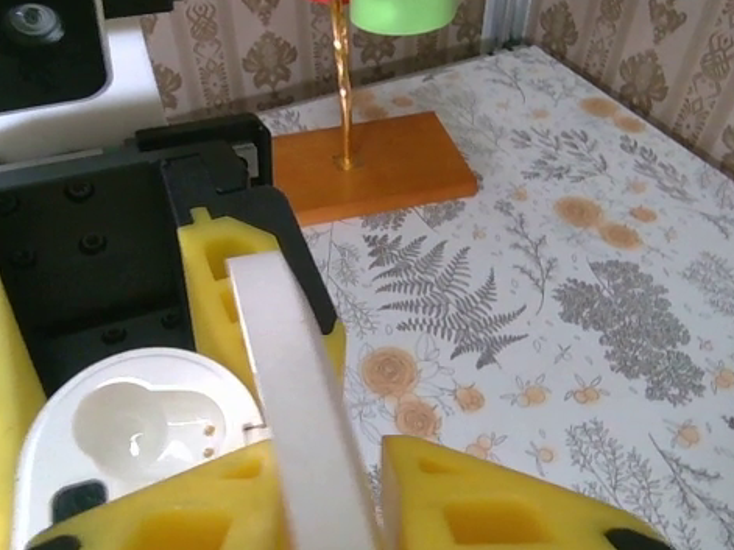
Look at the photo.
How much is the distance from pixel (304, 145) to pixel (271, 402)? In inches, please. Number only.
Answer:
21.2
Is pixel (50, 471) less than 8 in out from the lens?
Answer:
Yep.
Which is farther away in this picture, pixel (109, 28) or pixel (304, 145)?
Answer:
pixel (304, 145)
How far into the scene is pixel (538, 155), counting from the camera? In inches, please. Number only.
Answer:
23.8
